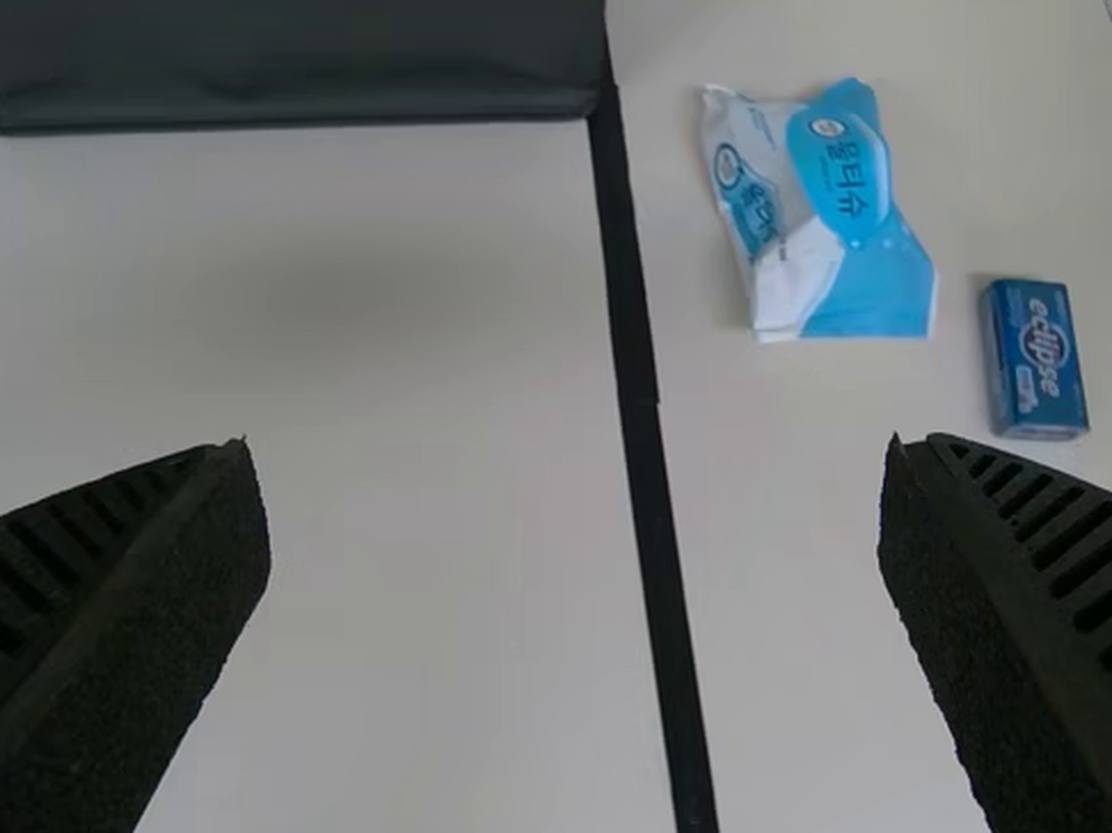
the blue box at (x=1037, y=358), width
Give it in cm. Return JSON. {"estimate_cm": 4.2}
